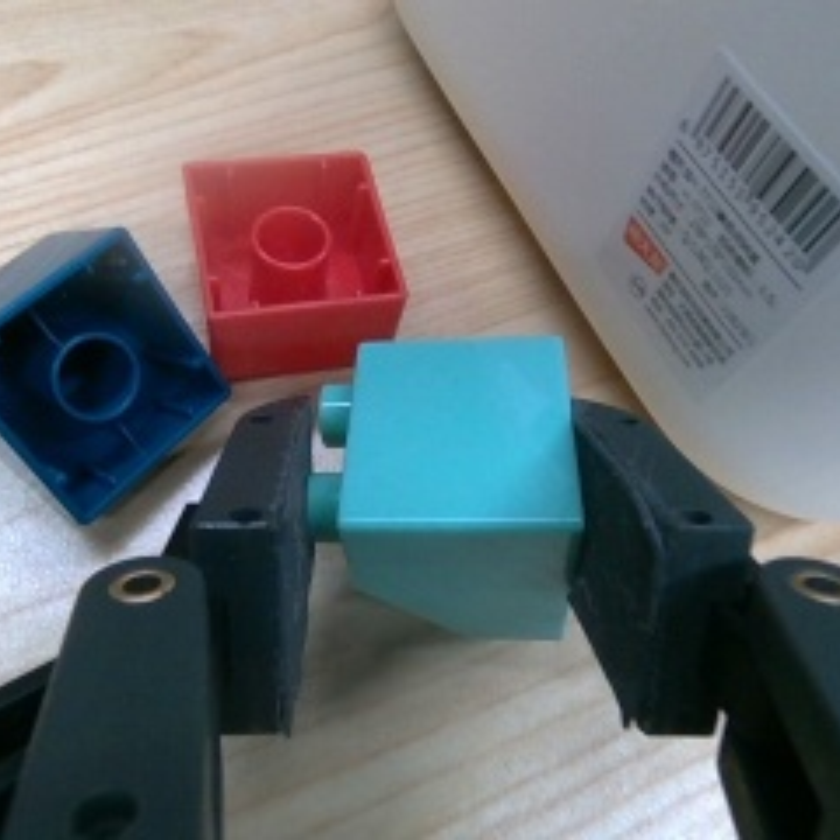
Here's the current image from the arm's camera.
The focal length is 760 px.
estimated width of the red hollow plastic block at (295, 253): 34 millimeters
the dark blue hollow plastic block at (68, 358) to the red hollow plastic block at (295, 253) straight line: 42 millimeters
lens-to-red hollow plastic block at (295, 253) distance: 130 millimeters
